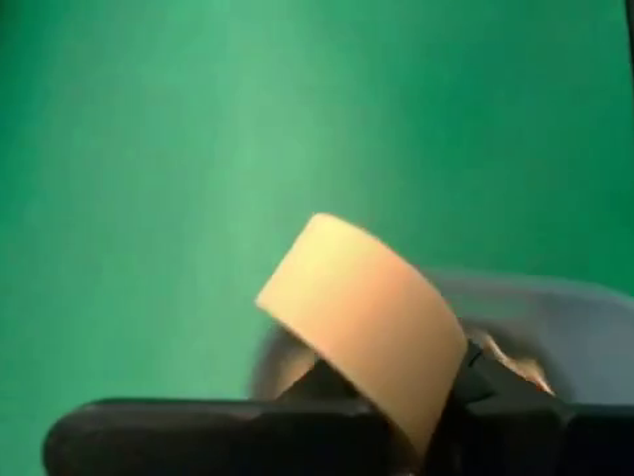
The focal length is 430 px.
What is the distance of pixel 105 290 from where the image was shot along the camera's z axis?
29.2cm

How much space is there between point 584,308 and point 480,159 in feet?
0.573

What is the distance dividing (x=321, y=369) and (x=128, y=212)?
27.9 cm

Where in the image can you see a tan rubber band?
(370, 317)

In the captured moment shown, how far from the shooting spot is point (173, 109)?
13.17 inches

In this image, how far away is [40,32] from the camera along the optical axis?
0.355 metres

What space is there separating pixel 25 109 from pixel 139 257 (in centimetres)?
15.2

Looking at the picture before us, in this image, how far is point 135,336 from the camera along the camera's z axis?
28.3 cm

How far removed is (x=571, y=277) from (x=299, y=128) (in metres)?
0.229

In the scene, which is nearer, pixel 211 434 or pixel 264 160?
pixel 211 434

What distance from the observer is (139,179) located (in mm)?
317

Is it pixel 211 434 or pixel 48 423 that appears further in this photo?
pixel 48 423

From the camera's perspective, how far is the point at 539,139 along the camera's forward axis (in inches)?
13.03

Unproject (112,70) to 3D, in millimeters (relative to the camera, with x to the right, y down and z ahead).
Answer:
(-160, -131, 345)

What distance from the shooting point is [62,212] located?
12.14 inches

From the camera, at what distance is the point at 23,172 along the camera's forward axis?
1.041 ft

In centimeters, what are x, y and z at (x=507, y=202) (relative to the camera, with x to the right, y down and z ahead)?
(14.4, -2.6, 31.4)

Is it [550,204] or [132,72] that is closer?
[550,204]
